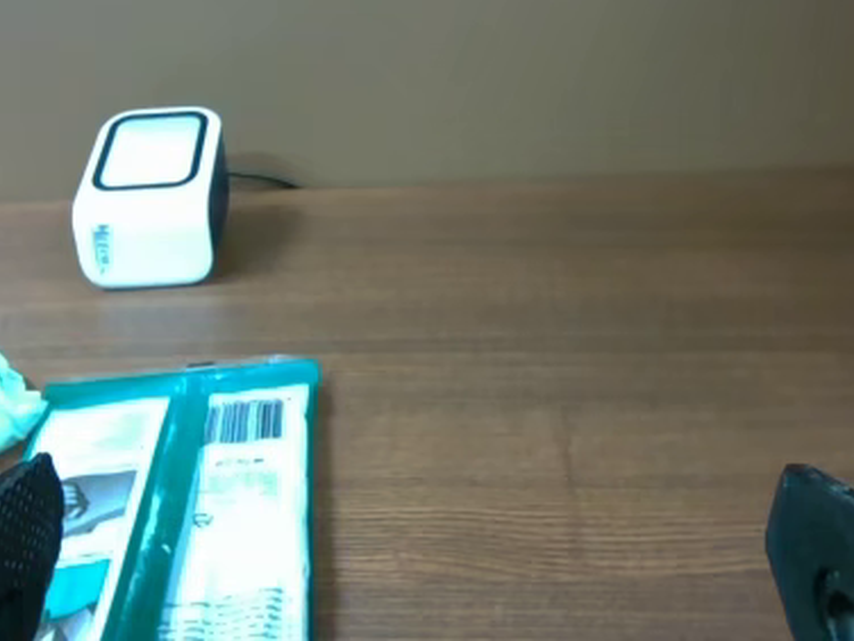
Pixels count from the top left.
[request] Would moving the green packet left or right bring it to the horizontal centre of the image?
[reply] Right.
[request] Hey, if I nudge the gripper 10 in forward, are the fingertips going to end up past the green packet?
[reply] Yes.
